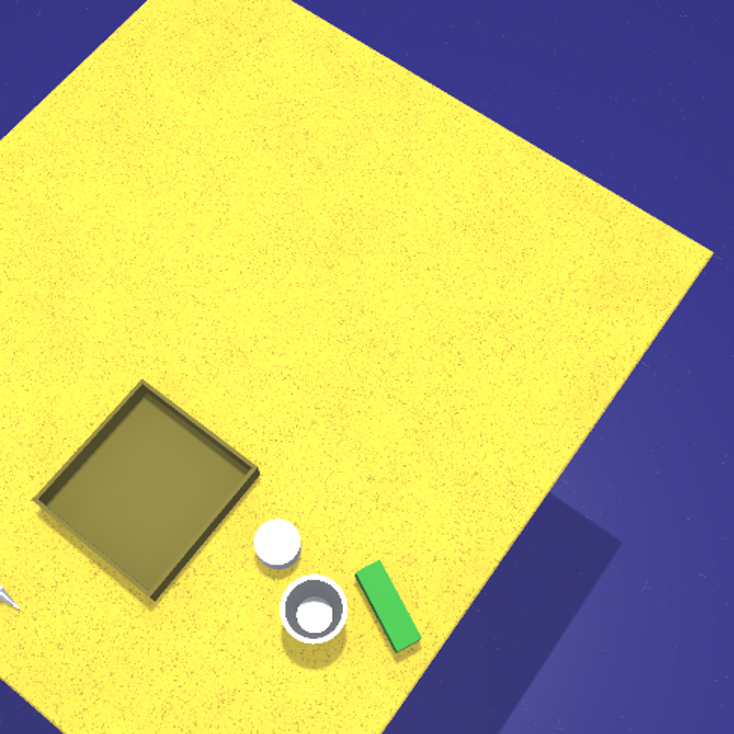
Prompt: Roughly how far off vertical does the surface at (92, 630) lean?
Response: 90°.

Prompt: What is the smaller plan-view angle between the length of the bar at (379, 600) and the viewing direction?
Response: 33°.

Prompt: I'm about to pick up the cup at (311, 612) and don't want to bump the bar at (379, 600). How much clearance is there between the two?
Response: 2.3 cm.

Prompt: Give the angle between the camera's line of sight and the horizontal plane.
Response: 67°.

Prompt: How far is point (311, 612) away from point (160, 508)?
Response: 16.8 cm.

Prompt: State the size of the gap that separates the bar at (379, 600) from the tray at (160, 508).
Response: 12.7 cm.

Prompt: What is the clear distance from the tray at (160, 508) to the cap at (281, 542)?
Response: 3.6 cm.

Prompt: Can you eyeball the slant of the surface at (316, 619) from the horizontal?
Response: 0°.

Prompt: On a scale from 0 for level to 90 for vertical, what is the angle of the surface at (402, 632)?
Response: 0°.

